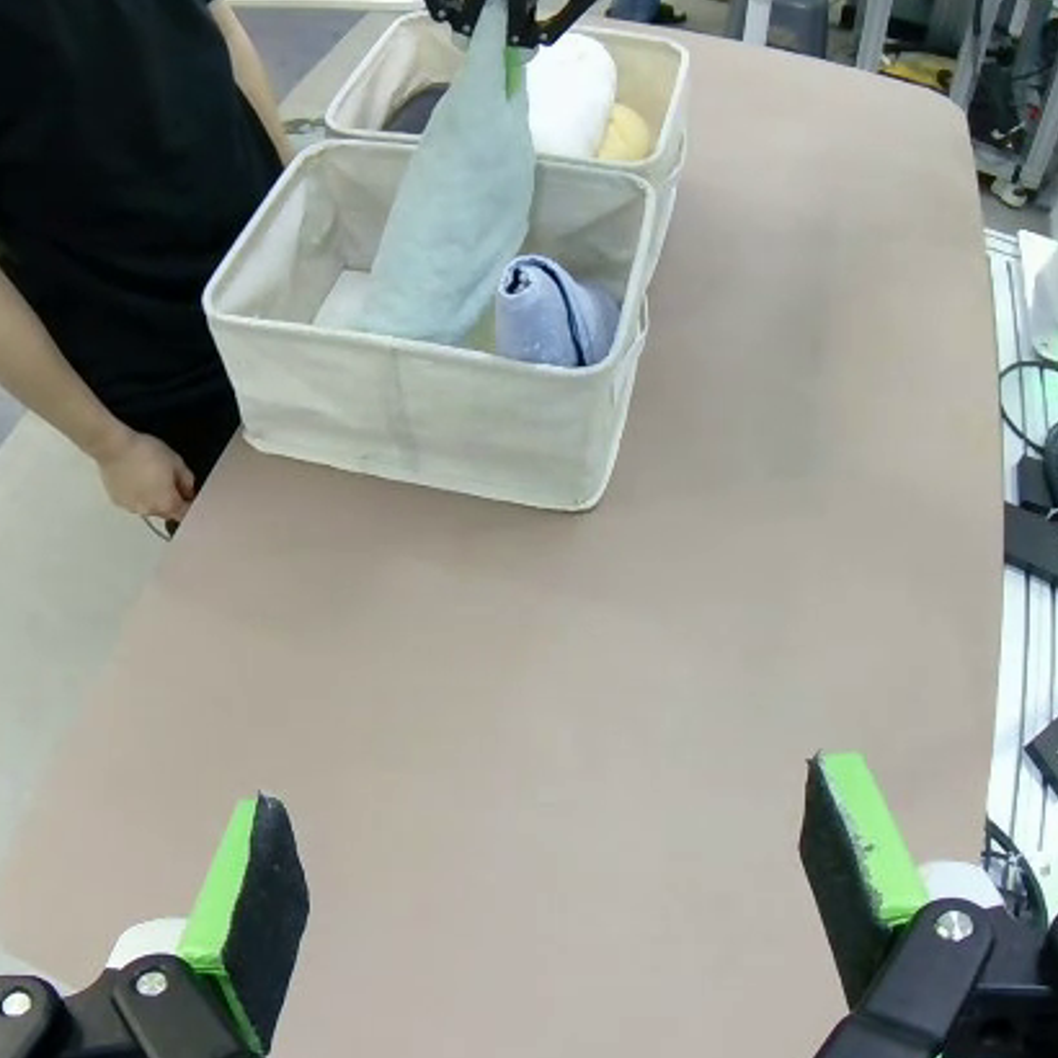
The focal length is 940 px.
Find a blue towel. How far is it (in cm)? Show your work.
Pixel: (553, 321)
Opposite edges: (544, 363), (567, 273)
Apparent span = sqrt((567 - 544)^2 + (363 - 273)^2) = 93 px
True span ≈ 5.9 cm
Depth = focal length * true span / apparent span = 940 * 5.9 / 93 = 59.6 cm
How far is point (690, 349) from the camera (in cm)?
74.2
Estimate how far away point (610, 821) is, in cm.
54.2
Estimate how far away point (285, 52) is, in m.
2.74
